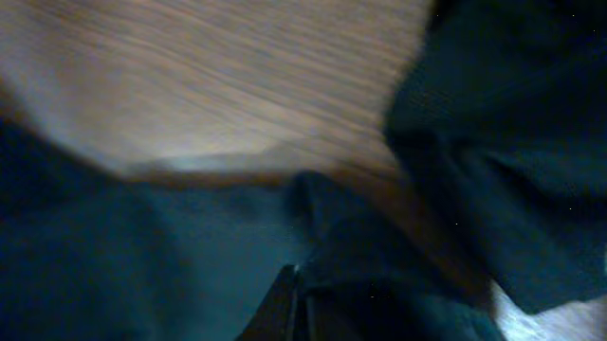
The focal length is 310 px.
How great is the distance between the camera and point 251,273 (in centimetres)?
14.8

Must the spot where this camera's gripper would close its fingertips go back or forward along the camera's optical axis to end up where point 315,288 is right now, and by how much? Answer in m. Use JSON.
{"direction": "back", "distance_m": 0.020}

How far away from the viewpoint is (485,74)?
0.098 m

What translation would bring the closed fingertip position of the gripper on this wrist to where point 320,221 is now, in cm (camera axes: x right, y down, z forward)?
(0.8, -1.4, 3.2)

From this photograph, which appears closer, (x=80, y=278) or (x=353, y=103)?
(x=353, y=103)

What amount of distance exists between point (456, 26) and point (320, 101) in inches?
2.03

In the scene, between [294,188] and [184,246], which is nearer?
[294,188]

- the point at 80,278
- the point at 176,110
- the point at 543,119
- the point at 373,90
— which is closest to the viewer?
the point at 543,119

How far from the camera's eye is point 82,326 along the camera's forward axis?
0.605ft

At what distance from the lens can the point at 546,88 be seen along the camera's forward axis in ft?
0.301

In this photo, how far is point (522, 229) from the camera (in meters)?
0.094

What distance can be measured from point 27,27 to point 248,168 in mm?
154

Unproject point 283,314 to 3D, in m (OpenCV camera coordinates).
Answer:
(-0.004, 0.030, 0.063)

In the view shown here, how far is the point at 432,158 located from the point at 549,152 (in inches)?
1.26

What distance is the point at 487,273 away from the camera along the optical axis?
109mm

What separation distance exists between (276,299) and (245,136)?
0.080 m

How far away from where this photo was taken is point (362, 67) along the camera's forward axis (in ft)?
0.366

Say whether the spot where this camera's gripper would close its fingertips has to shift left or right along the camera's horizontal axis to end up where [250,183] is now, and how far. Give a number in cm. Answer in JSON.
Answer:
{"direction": "left", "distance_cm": 2.2}

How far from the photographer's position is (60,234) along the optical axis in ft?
0.605

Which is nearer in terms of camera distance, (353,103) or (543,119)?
(543,119)

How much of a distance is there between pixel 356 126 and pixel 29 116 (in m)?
0.197

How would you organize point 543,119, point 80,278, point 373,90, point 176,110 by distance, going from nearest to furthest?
point 543,119 → point 373,90 → point 176,110 → point 80,278

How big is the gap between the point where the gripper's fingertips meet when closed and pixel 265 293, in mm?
60

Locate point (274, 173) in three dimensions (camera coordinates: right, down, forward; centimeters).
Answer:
(-1.1, 0.2, 13.2)

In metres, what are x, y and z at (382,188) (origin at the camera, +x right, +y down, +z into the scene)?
(0.031, 0.007, 0.117)

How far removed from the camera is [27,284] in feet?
0.609

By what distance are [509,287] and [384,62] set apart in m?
0.087
